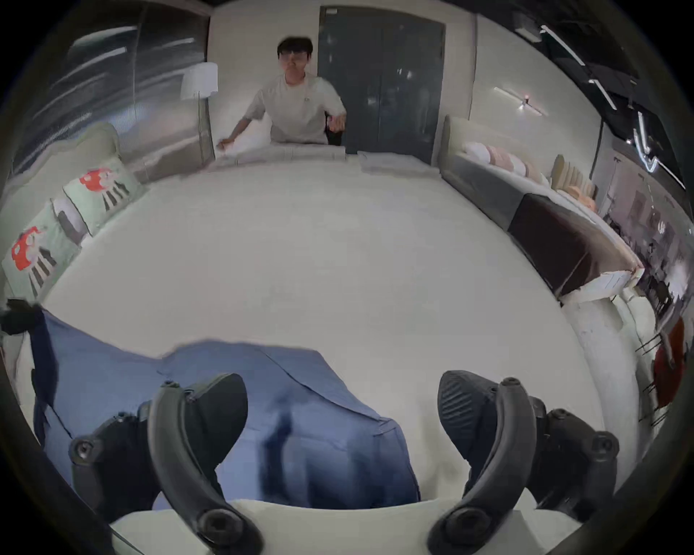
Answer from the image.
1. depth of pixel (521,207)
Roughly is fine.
103 cm from the camera.
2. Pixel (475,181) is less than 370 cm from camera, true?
Yes
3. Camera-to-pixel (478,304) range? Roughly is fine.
That's 23 cm.
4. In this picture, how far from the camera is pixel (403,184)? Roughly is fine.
About 56 cm from the camera.
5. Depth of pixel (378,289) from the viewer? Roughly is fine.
25 cm or so.
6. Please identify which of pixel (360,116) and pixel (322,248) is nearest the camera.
Closer: pixel (322,248)
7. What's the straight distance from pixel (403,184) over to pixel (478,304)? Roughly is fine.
Around 46 cm, point to point.
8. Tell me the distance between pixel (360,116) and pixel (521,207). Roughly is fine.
The distance is about 189 cm.
